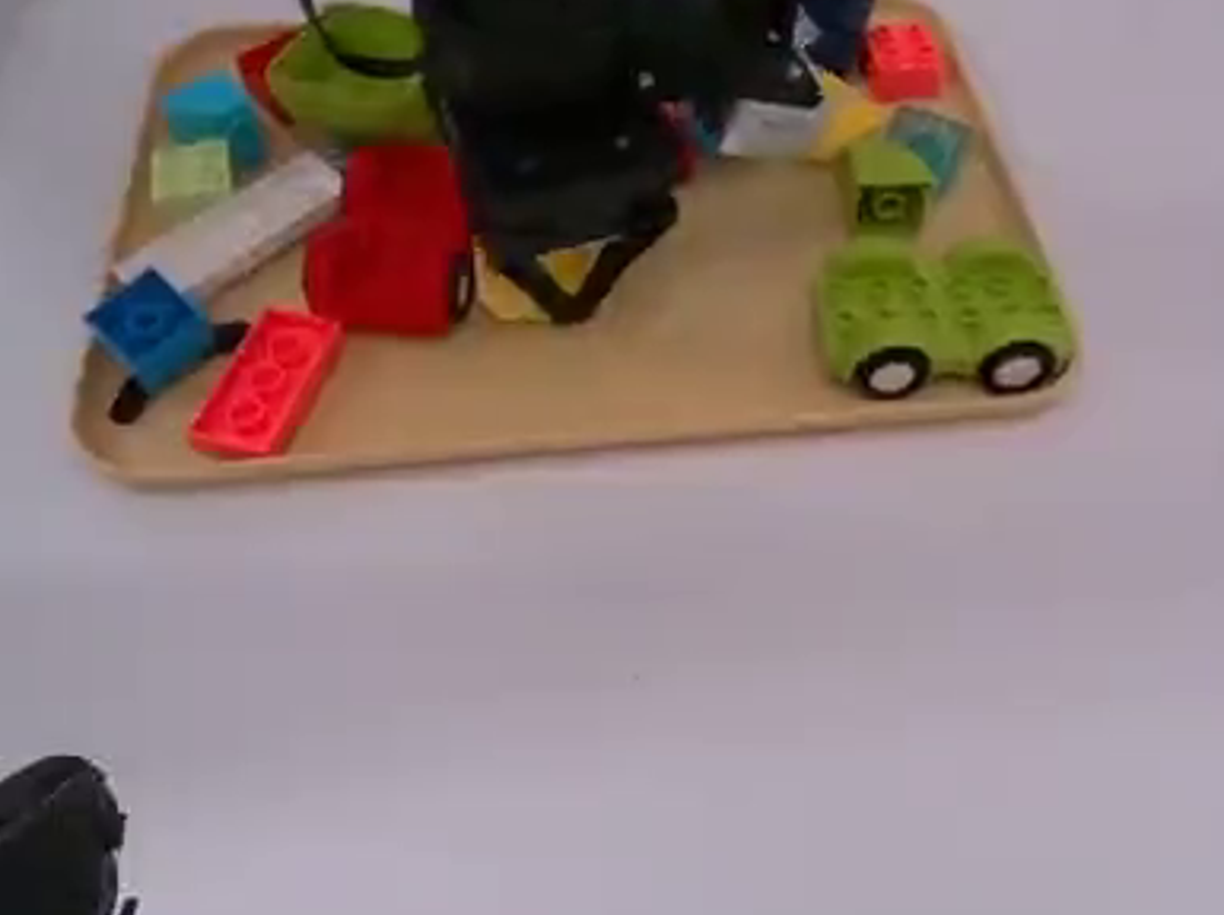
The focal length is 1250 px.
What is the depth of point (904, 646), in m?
0.415
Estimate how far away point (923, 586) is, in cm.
42.9
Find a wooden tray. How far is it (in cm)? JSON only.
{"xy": [697, 351], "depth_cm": 49.1}
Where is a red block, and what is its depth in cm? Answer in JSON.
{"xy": [268, 389], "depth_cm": 45.5}
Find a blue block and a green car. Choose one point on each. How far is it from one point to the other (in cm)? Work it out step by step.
Blue block: pixel (147, 325), depth ≈ 45.8 cm
Green car: pixel (904, 319), depth ≈ 47.0 cm
Gap across the image ≈ 28.0 cm
Depth gap = 47.0 − 45.8 = 1.2 cm
Total distance = √(gap across the image² + depth gap²) = √(28.0² + 1.2²) = 28.0 cm
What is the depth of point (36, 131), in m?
0.567
